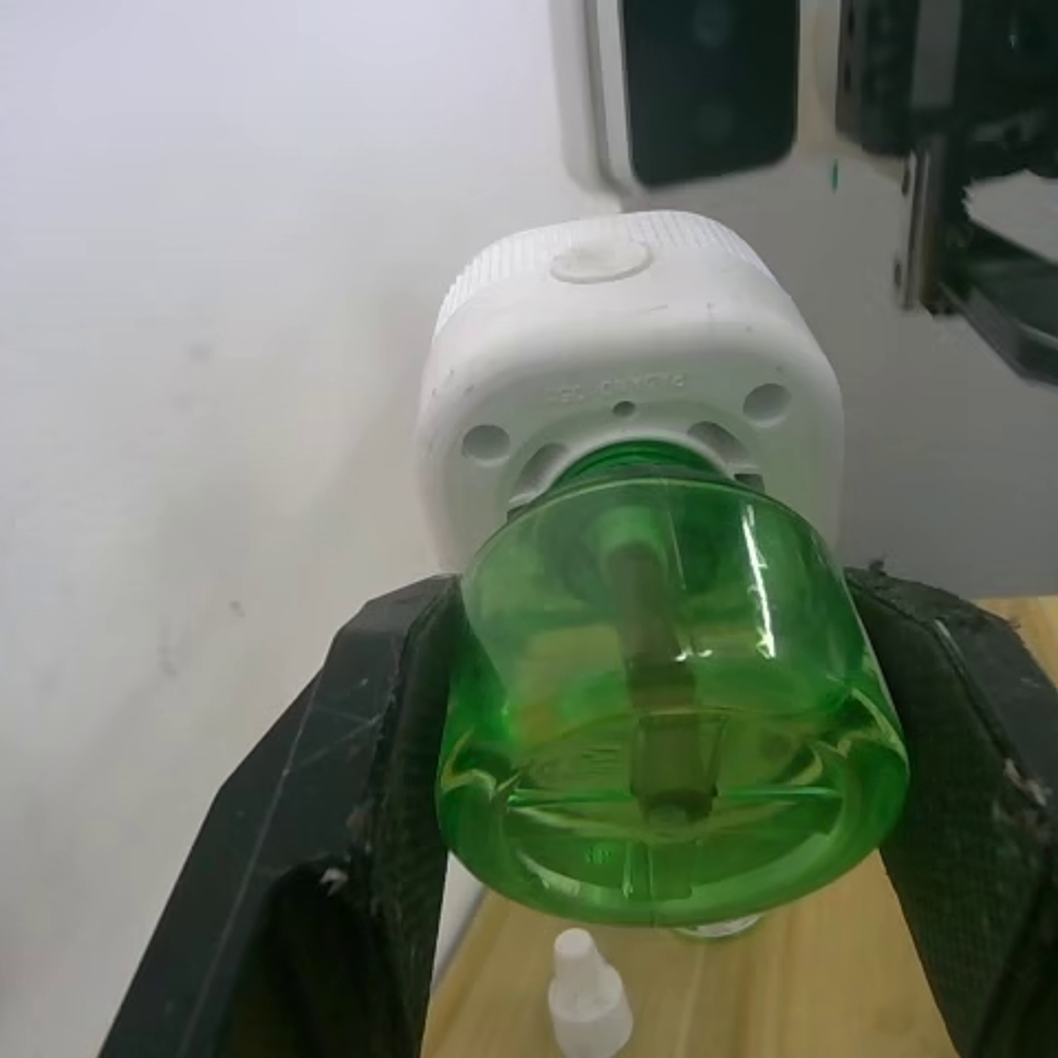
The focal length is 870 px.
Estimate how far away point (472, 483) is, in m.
0.102
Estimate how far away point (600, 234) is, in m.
0.114
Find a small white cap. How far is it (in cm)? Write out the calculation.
Location: (585, 995)
Edge pixels: (547, 992), (624, 992)
Size in the image = 624 - 547 = 77 px
Physical size ≈ 2.5 cm
Distance = focal length * physical size / size in the image = 870 * 2.5 / 77 = 28.2 cm
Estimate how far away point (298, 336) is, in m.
0.295
